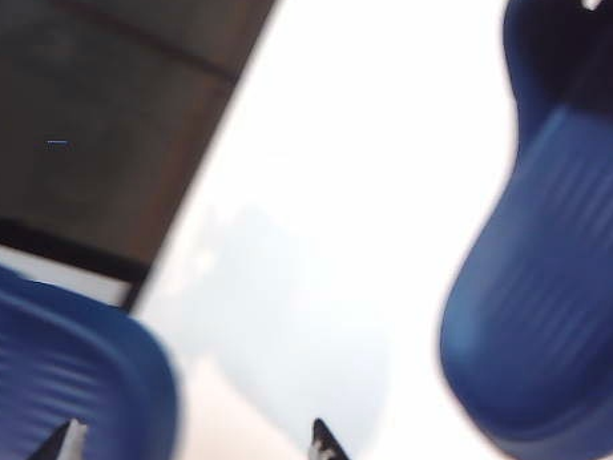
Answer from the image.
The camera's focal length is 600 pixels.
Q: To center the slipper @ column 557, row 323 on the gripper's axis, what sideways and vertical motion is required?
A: 11.7 cm to the right, 7.4 cm down.
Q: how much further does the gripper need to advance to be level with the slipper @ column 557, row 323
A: Approx. 10.3 cm.
